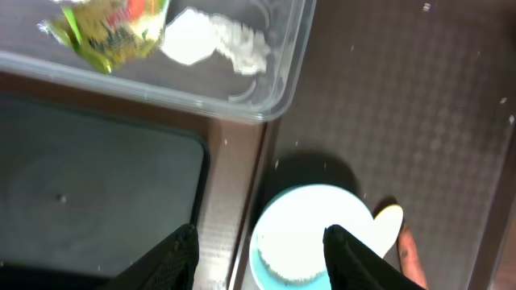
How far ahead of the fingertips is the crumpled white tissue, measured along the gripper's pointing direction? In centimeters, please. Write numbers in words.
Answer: eighteen centimetres
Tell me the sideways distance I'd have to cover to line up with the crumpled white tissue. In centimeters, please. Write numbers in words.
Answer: left: four centimetres
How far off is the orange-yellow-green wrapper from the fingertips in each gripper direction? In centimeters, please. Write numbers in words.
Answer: left: eleven centimetres, then up: six centimetres, then forward: fourteen centimetres
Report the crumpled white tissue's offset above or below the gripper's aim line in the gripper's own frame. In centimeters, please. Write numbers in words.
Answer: up: five centimetres
